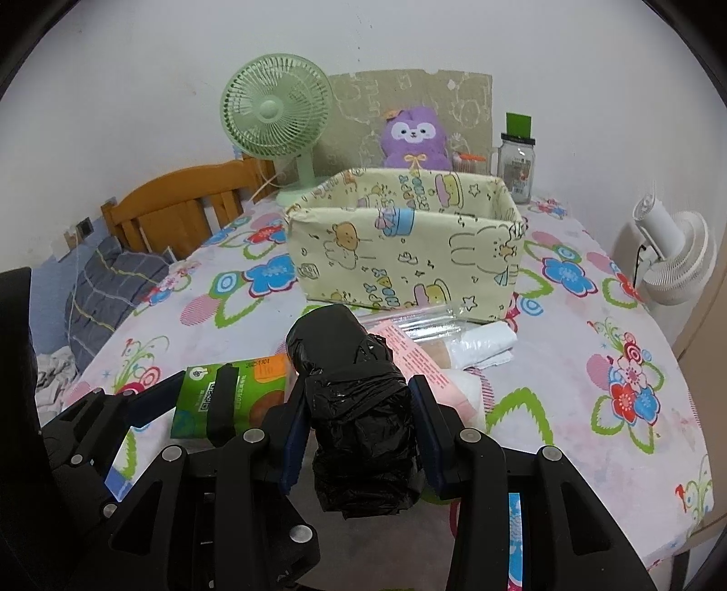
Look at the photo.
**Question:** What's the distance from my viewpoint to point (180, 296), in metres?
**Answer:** about 0.32m

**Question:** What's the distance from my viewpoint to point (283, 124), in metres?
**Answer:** about 0.39m

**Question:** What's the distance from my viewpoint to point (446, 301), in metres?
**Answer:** about 0.22m

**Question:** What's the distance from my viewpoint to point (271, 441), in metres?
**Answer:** about 0.08m

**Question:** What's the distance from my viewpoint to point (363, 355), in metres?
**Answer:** about 0.12m

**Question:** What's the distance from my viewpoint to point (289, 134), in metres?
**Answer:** about 0.41m

